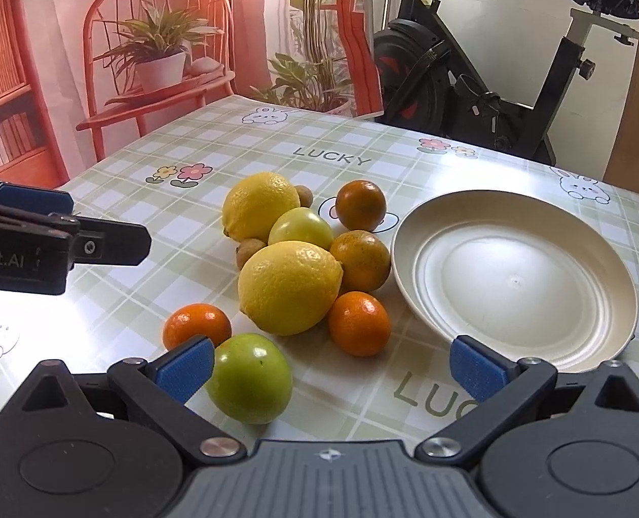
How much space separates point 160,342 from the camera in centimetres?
23.5

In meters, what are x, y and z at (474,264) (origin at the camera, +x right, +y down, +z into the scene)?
(0.119, 0.005, 0.276)

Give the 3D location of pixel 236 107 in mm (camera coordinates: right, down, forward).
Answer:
(-140, -254, 591)

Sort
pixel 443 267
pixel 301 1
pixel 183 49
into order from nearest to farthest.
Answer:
pixel 443 267 < pixel 183 49 < pixel 301 1

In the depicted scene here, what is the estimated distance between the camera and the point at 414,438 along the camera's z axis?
18.2 centimetres

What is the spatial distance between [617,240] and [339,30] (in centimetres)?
109.9

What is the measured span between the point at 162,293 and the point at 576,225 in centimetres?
34.6

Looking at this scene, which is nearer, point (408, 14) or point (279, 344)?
point (279, 344)

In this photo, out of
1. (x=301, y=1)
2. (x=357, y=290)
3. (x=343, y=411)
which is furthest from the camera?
(x=301, y=1)

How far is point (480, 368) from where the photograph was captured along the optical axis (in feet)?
0.353

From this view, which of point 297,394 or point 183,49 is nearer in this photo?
point 297,394

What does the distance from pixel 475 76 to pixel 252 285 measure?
1.039 metres

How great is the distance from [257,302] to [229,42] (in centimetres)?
93.7

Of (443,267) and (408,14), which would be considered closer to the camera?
(443,267)

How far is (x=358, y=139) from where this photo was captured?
46.8cm

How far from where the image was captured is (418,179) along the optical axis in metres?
0.383

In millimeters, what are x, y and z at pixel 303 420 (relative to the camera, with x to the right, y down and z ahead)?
(-9, 88, 193)

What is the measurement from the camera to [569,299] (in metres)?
0.238

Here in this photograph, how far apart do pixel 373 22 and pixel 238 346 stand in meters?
1.287

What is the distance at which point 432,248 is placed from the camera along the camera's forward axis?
286mm

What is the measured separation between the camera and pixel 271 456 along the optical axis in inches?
2.16

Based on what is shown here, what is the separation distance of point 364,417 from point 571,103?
4.226 feet

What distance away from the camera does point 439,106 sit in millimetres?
1115
